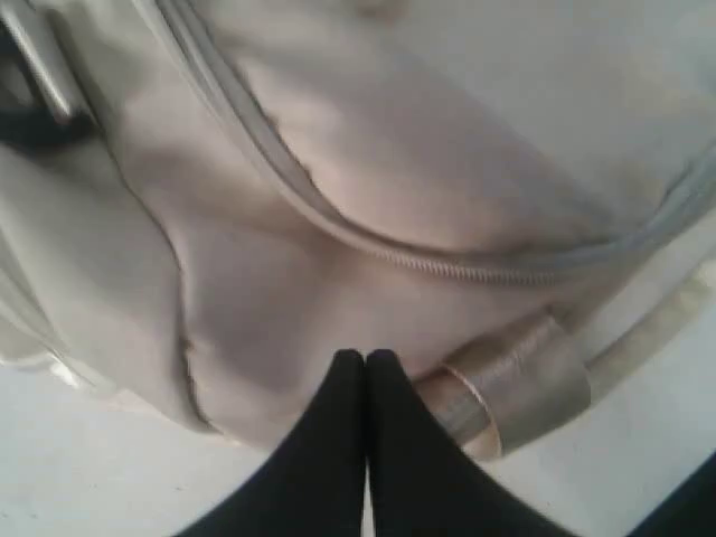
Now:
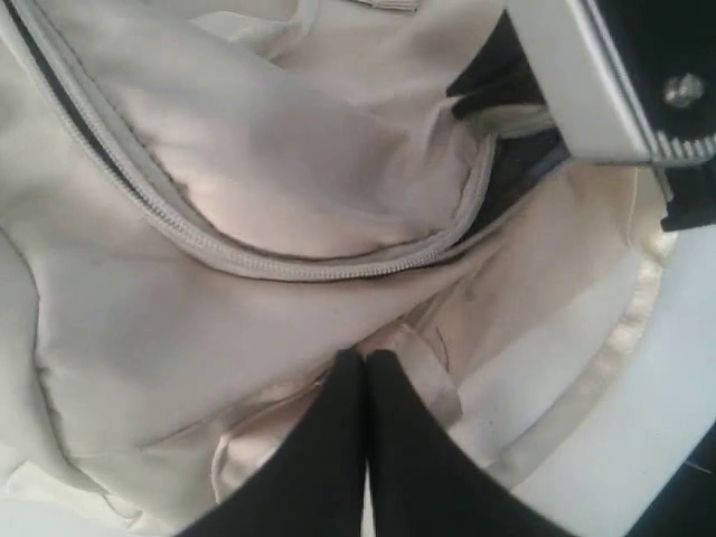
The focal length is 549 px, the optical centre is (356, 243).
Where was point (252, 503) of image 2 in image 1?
on the gripper
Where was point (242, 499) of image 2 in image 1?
on the gripper
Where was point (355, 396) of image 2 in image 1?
on the gripper
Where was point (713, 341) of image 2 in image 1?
out of view
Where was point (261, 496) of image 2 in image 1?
on the gripper
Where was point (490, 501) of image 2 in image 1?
on the gripper
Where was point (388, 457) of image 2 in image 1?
on the gripper
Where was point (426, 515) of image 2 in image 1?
on the gripper
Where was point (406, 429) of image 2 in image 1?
on the gripper
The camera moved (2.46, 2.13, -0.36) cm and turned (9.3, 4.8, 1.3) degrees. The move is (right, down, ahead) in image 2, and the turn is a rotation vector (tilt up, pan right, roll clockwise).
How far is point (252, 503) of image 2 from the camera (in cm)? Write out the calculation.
In image 1: it moves with the camera, so can't triangulate
Estimated depth ≈ 6.5 cm
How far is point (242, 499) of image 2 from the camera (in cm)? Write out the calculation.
In image 1: it moves with the camera, so can't triangulate
Estimated depth ≈ 6.7 cm
